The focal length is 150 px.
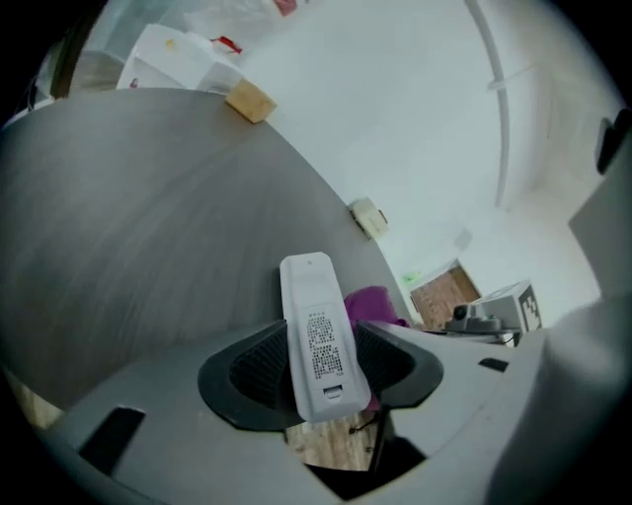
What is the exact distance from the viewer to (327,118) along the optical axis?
508 mm

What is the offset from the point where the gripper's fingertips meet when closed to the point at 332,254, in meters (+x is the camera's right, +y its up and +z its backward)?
(0.016, 0.045, -0.148)

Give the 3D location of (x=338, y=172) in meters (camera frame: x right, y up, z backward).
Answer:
(0.100, 0.395, -0.697)

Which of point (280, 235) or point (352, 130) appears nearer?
point (280, 235)

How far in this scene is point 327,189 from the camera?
601mm

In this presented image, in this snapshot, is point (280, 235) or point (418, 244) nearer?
point (280, 235)

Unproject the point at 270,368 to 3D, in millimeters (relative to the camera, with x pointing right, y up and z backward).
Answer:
(-26, -64, -66)

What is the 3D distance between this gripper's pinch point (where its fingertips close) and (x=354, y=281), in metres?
0.173

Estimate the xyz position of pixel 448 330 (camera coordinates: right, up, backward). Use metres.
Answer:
(0.152, -0.095, -0.128)

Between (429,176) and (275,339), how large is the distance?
1.094 meters

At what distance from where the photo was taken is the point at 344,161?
657 millimetres

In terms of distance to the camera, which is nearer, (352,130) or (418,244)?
(352,130)

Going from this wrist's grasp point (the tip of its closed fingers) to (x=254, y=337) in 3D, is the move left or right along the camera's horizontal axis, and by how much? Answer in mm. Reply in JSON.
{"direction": "left", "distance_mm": 39}

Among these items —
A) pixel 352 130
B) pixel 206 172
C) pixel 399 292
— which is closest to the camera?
pixel 206 172

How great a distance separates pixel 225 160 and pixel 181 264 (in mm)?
151

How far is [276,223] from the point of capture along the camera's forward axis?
17.2 cm

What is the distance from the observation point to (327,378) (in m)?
0.073

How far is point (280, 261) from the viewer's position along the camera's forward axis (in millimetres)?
143

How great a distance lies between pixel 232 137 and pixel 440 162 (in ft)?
3.481

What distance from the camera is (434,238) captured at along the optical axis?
118.8 centimetres

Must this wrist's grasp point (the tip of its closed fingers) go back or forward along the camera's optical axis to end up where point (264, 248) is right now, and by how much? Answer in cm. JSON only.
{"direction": "forward", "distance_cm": 2.4}

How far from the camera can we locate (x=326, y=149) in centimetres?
60.9

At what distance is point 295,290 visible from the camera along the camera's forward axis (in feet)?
0.331

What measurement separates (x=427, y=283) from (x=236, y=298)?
199.8 centimetres

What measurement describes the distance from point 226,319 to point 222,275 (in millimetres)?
28

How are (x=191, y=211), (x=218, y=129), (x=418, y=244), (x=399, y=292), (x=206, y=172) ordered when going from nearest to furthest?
(x=191, y=211) < (x=206, y=172) < (x=218, y=129) < (x=399, y=292) < (x=418, y=244)

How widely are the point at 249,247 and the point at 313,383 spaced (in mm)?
111
